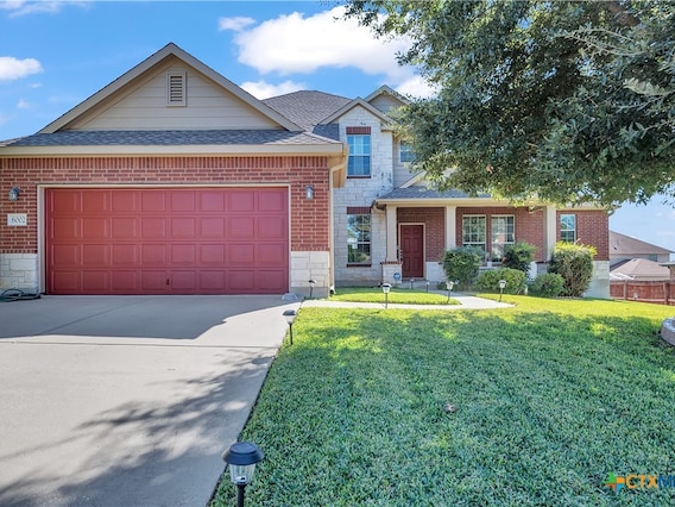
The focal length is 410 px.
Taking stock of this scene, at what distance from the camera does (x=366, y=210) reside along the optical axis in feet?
52.7

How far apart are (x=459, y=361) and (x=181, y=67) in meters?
9.21

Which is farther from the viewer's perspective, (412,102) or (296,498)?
(412,102)

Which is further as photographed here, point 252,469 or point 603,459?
point 603,459

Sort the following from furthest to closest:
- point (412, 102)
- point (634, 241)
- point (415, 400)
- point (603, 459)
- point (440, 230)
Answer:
point (634, 241) > point (440, 230) > point (412, 102) > point (415, 400) > point (603, 459)

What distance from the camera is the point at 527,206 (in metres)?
16.3

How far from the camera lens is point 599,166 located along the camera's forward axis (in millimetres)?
5269

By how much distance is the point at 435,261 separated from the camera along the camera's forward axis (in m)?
16.1

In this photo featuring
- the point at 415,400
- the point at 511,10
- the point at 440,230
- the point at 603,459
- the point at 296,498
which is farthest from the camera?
the point at 440,230

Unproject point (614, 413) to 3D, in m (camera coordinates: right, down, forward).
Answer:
(2.15, 1.24, 3.28)

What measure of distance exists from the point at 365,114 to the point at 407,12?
27.2ft

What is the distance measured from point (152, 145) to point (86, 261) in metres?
3.01

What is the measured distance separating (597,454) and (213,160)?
827 centimetres

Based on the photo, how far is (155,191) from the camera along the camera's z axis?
9.08 metres

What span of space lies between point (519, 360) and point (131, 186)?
8.31m

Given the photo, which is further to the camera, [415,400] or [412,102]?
[412,102]

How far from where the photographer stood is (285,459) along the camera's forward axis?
2.54 metres

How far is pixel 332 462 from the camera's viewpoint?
253cm

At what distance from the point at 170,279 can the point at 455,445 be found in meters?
7.80

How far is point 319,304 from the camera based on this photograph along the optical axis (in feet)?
26.7

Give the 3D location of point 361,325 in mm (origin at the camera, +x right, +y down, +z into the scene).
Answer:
(358, 1066, 6161)

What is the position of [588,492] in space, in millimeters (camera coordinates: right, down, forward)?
(1392, 1322, 2342)

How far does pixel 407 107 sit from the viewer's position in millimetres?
8082
